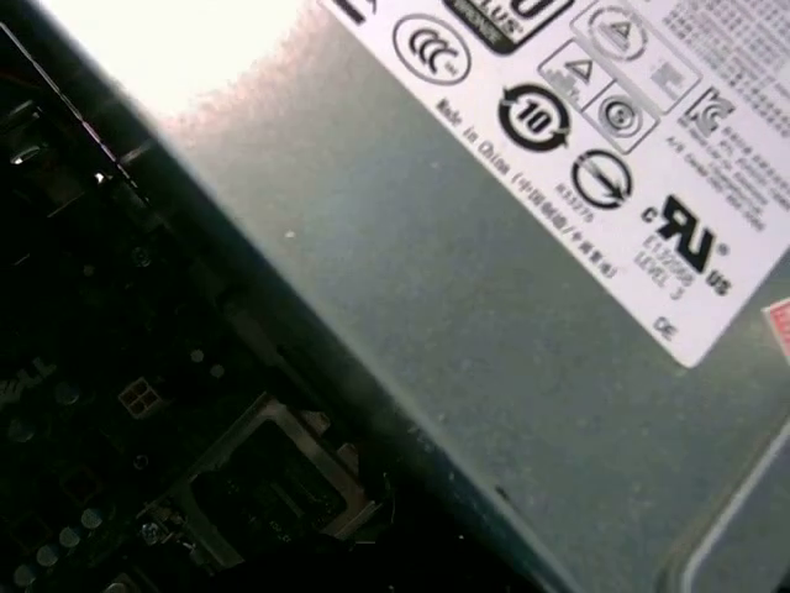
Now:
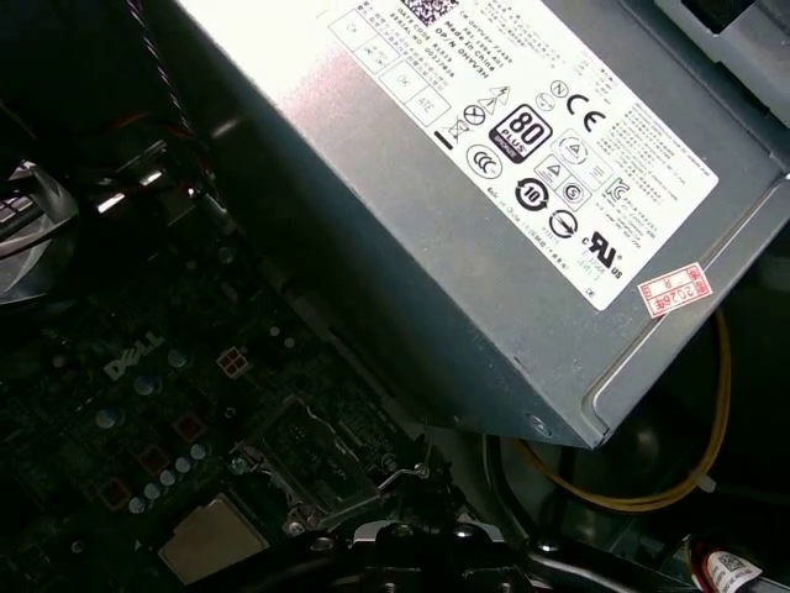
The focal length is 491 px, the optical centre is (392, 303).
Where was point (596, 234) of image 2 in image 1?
[672, 200]
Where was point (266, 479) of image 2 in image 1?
[184, 553]
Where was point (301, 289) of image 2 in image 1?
[240, 300]
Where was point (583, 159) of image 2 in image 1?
[638, 52]
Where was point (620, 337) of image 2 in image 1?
[734, 428]
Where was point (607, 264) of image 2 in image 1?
[699, 266]
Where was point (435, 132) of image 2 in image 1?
out of view
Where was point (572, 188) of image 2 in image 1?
[617, 107]
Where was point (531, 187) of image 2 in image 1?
[532, 102]
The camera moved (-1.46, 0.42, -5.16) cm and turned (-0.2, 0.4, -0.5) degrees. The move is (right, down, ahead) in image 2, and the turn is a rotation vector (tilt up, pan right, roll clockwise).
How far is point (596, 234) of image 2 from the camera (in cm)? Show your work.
Same point in image 1: (672, 200)
Lens distortion: small
With the camera's turn undone = (672, 200) rotated by (0.2, -0.4, 0.5) degrees = (669, 201)
Disparity in x = 669 - 596 = 73 px
Pixels from centre = 669 - 392 = 277 px
Depth = (focal length * move right - pixels from centre * move ahead) / disparity = (491 * (-1.46) - 277 * (-5.16)) / 73 = (-716.86 - (-1429.32)) / 73 = 712.46 / 73 = 9.8 cm
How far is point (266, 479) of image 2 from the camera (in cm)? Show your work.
Same point in image 1: (184, 553)
Lens distortion: small
With the camera's turn undone = (184, 553) rotated by (0.2, -0.4, 0.5) degrees = (178, 550)
Disparity in x = 178 - 266 = -88 px
Pixels from centre = 178 - 392 = -214 px
Depth = (focal length * move right - pixels from centre * move ahead) / disparity = (491 * (-1.46) - (-214) * (-5.16)) / (-88) = (-716.86 - 1104.24) / (-88) = -1821.1 / (-88) = 20.7 cm
